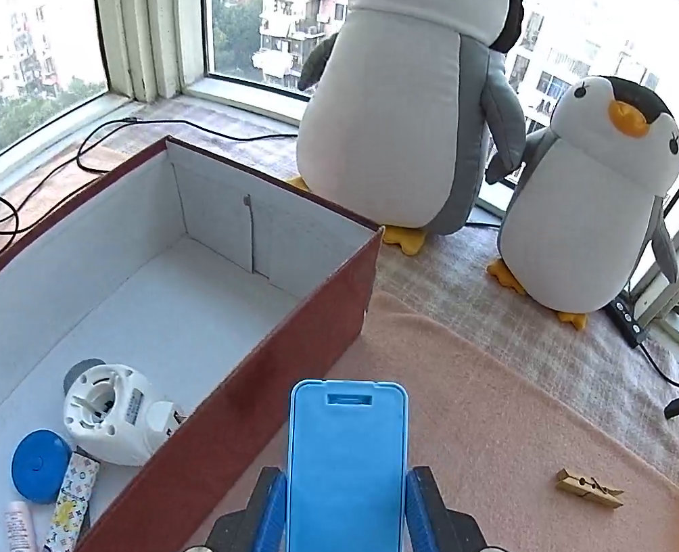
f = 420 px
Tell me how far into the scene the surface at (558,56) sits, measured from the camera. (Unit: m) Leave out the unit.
0.327
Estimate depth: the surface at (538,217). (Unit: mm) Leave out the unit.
309
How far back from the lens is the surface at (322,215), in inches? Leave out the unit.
9.9
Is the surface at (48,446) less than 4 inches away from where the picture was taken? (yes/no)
no
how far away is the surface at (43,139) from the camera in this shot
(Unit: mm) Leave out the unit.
475
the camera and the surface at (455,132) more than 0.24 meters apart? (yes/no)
yes
